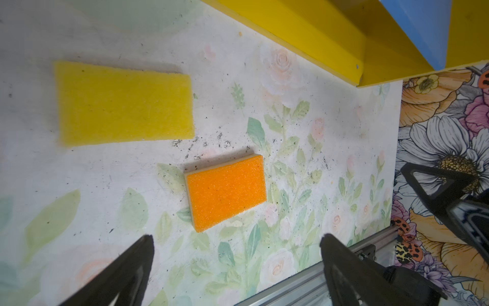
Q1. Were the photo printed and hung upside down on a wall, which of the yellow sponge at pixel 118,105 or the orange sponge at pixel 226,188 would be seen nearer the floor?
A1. the yellow sponge

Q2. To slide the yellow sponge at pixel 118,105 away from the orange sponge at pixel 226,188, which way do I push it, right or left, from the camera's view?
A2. left

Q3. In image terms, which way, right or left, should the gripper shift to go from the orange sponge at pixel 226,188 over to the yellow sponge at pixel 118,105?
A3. left

